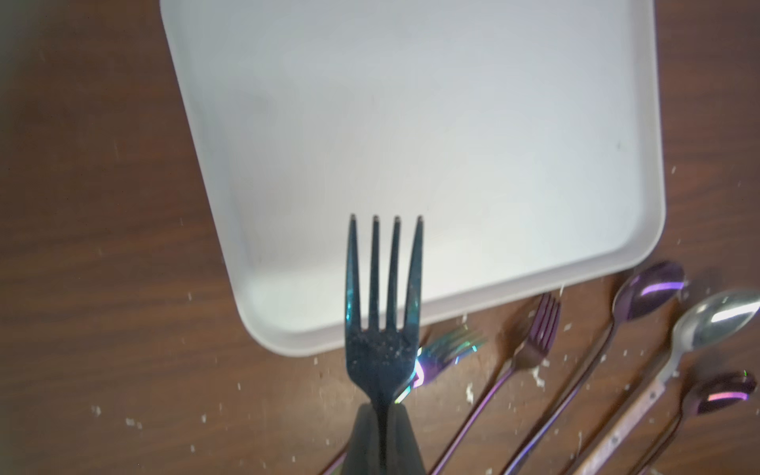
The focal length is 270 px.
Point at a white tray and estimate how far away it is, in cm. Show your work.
Location: (452, 124)
Endpoints: (203, 180), (662, 154)
Apparent size = √((662 - 203)² + (180 - 154)²) = 460 px
True size ≈ 34.3 cm
Depth = focal length · true size / apparent size = 270 · 34.3 / 460 = 20.1 cm
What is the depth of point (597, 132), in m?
0.214
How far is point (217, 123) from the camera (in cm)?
16.5
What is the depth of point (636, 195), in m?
0.221
